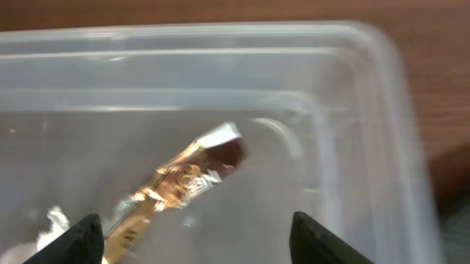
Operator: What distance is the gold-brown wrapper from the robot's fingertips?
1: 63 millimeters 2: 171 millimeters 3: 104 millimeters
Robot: 3
